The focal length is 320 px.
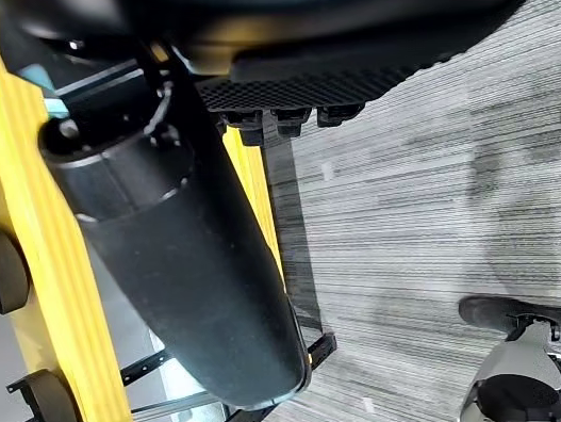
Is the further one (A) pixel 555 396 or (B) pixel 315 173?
(B) pixel 315 173

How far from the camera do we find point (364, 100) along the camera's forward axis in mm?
85

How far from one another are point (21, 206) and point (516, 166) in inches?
29.50

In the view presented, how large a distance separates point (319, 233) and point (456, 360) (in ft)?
1.292

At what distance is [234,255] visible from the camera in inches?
2.87

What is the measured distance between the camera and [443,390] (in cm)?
70.2

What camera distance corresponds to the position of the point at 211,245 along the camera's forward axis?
0.226 ft

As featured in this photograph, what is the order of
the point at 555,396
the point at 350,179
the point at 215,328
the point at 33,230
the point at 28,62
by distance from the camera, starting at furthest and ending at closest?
the point at 350,179 > the point at 33,230 > the point at 555,396 > the point at 215,328 > the point at 28,62

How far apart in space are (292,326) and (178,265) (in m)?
0.046

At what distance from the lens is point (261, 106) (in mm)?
90

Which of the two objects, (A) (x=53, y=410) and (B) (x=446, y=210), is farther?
(B) (x=446, y=210)

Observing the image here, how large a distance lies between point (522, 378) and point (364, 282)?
1.355ft

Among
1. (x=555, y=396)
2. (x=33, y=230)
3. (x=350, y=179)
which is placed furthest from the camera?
(x=350, y=179)

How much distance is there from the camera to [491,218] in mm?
598

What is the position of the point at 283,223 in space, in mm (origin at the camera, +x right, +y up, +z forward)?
(7, -33, 889)

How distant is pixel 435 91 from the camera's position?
2.021 feet

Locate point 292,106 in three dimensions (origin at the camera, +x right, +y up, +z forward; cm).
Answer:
(0.3, 2.8, 8.8)

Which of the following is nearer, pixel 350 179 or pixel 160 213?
pixel 160 213

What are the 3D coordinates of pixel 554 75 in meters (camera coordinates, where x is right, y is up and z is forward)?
(0.413, 0.205, 0.520)

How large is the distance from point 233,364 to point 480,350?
72.6cm

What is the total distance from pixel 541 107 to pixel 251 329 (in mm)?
641

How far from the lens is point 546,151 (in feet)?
1.767

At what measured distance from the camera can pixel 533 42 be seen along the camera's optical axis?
527mm
